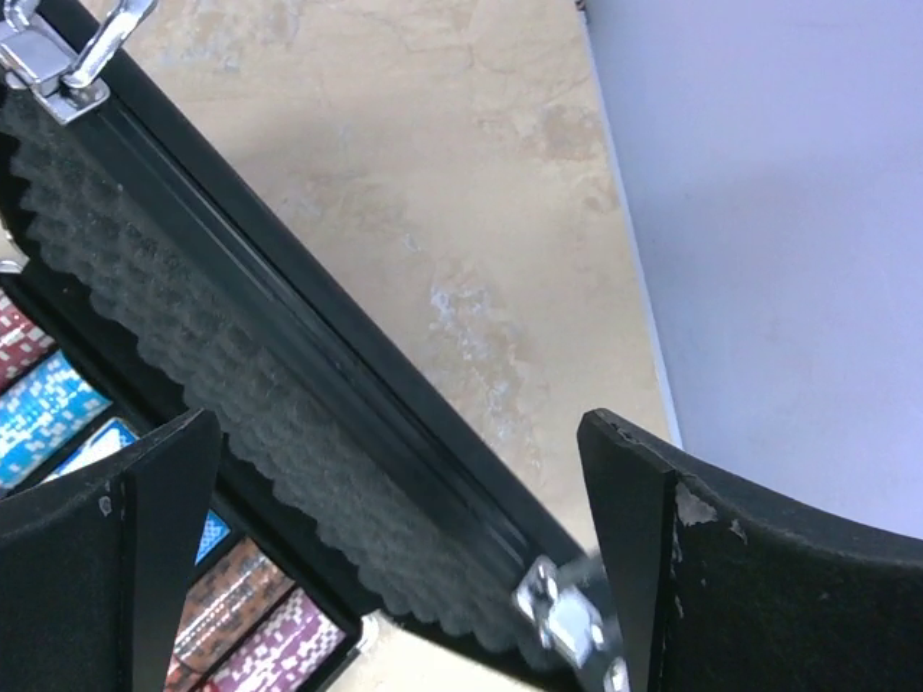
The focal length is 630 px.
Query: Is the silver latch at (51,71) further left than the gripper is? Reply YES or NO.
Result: YES
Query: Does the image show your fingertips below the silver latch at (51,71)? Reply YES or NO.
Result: YES
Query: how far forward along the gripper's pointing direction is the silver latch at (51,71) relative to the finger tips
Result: 2.5 inches
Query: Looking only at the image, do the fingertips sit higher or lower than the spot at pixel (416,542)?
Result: higher
